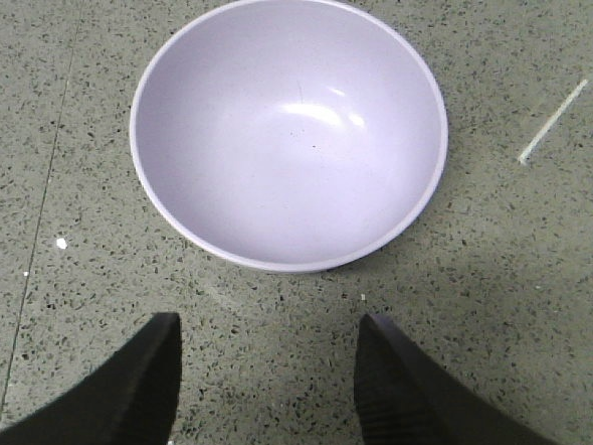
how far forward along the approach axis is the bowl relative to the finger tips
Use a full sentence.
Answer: Moving straight along its axis, the tool tip reaches the level of the bowl after 16.6 centimeters.
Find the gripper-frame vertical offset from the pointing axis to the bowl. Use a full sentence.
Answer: In the gripper frame, the vertical correction needed to align with the bowl is 2.8 centimeters up.
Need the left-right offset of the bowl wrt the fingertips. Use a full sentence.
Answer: The side offset from the fingertips to the bowl works out to 1.1 centimeters to the right.
